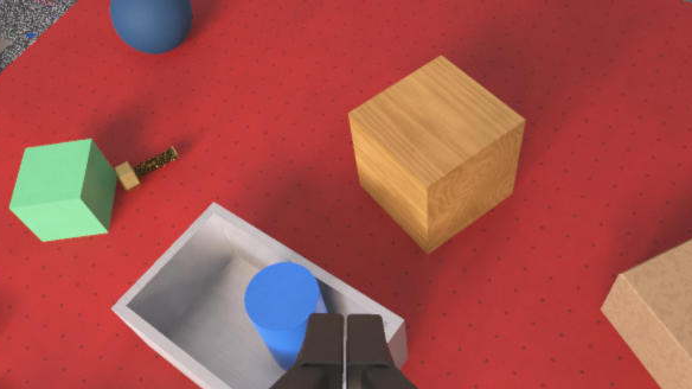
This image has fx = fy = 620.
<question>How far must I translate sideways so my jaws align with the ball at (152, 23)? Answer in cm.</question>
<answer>13.2 cm to the left.</answer>
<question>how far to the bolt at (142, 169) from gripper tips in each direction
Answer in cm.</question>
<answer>12.7 cm to the left, 2.7 cm up and 22.9 cm forward in the gripper frame.</answer>
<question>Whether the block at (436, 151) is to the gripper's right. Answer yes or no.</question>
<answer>yes</answer>
